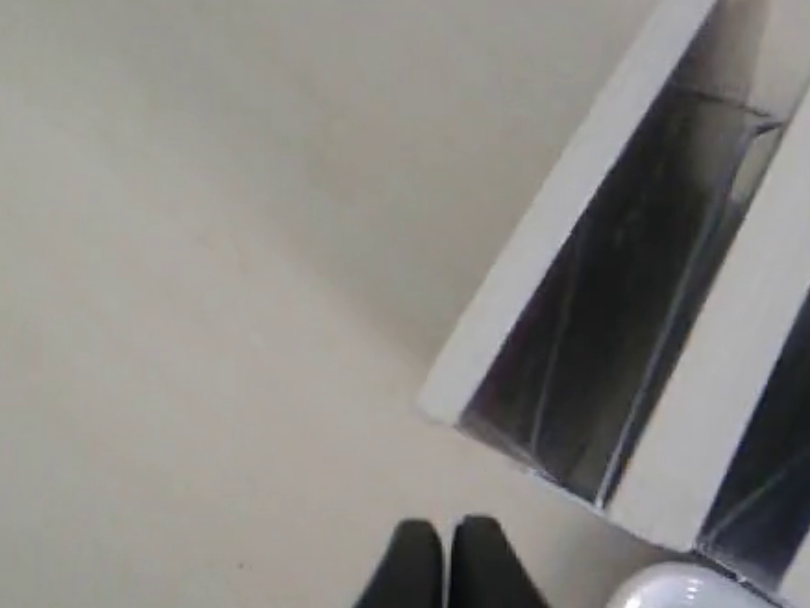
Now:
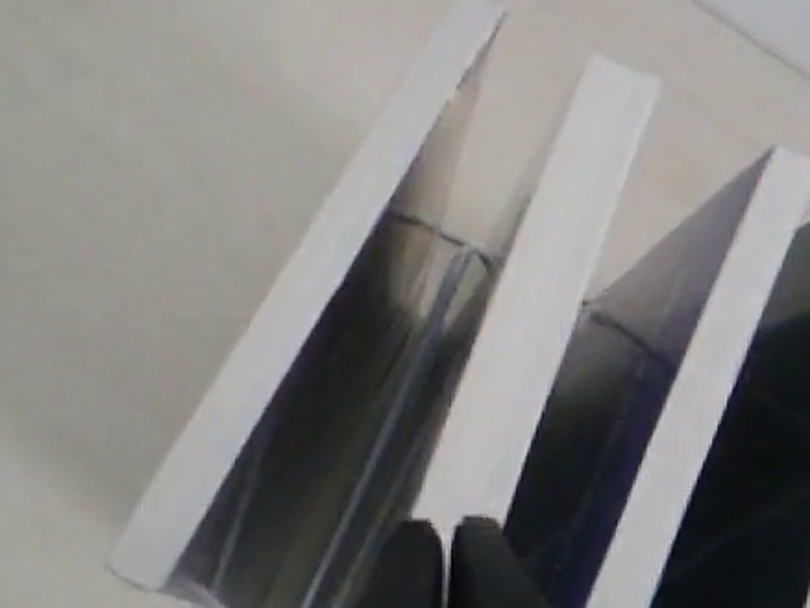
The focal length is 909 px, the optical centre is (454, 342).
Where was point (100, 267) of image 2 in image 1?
[427, 164]
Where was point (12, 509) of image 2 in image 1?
[364, 375]
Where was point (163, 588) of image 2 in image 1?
[461, 423]
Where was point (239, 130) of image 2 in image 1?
[548, 21]
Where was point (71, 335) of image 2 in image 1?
[405, 226]
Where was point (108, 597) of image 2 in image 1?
[442, 453]
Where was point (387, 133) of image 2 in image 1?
[662, 5]
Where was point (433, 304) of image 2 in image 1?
[743, 181]
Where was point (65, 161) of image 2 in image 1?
[396, 69]
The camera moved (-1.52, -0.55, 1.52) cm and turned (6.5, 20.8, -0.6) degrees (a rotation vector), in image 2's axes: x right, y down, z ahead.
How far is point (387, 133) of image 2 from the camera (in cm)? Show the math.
Match in image 1: (662, 5)
Lens distortion: small
Corrected for the turn = (662, 5) rotated by (-6.5, -20.8, 0.6) degrees = (329, 124)
Disparity in x = 329 - 387 = -58 px
Pixels from centre = 329 - 454 = -125 px
Depth = (focal length · move right - pixels from centre · move ahead) / disparity = (909 · (-1.52) - (-125) · 1.52) / (-58) = (-1381.68 - (-190)) / (-58) = -1191.68 / (-58) = 20.5 cm
